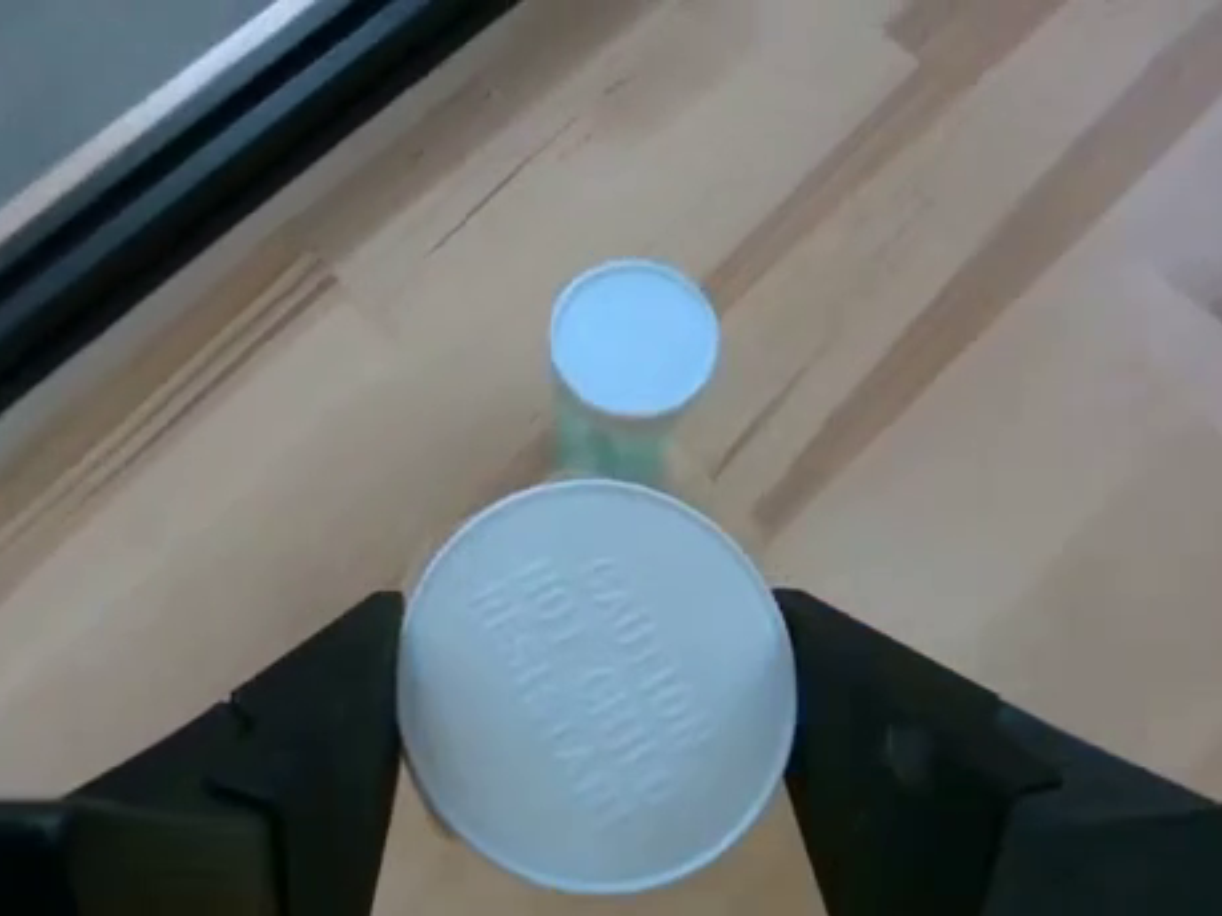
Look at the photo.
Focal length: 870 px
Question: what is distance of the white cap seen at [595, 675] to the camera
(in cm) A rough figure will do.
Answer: 9 cm

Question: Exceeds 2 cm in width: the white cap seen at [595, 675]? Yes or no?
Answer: yes

